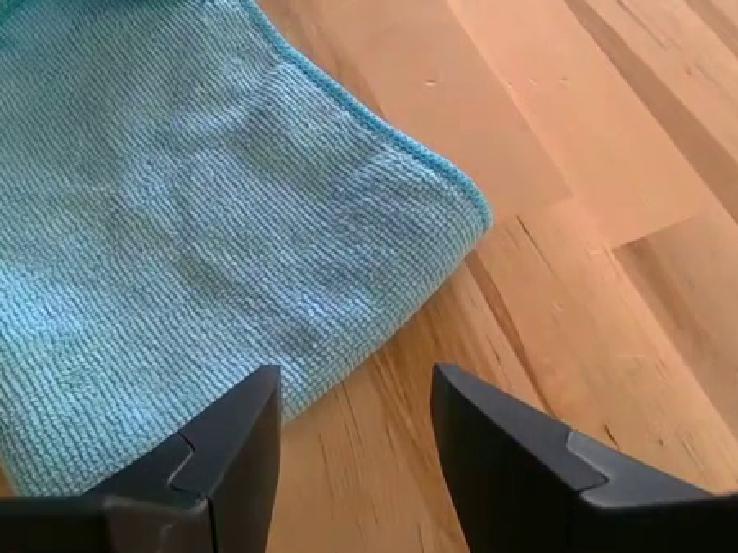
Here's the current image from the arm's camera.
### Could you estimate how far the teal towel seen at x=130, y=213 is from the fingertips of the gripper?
Roughly 4.0in

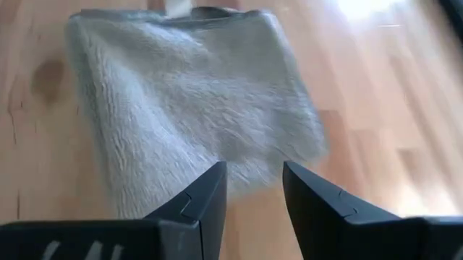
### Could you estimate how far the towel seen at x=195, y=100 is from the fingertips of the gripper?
Roughly 3.8in

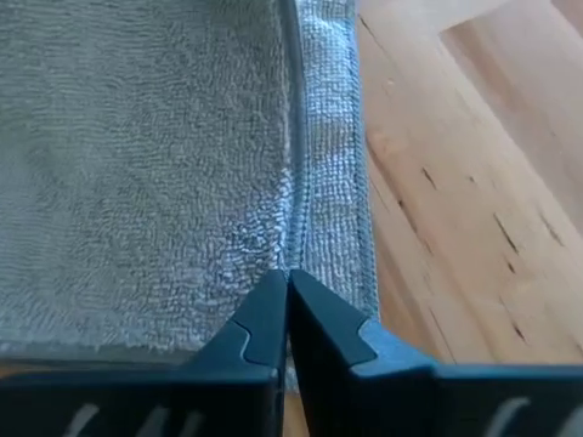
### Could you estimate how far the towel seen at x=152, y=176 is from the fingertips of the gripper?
Roughly 2.8in

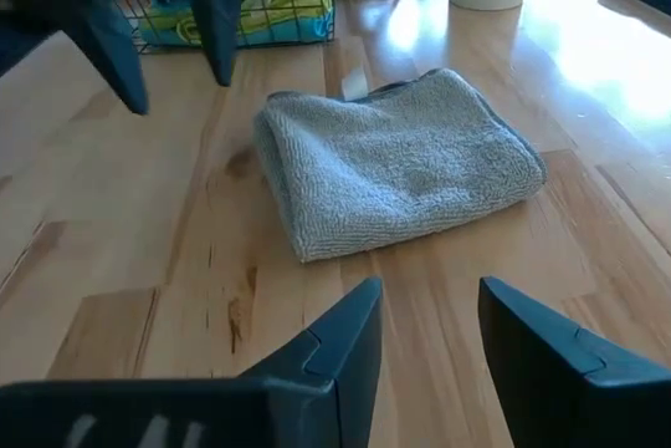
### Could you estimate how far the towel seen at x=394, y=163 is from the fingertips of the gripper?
Roughly 6.5in

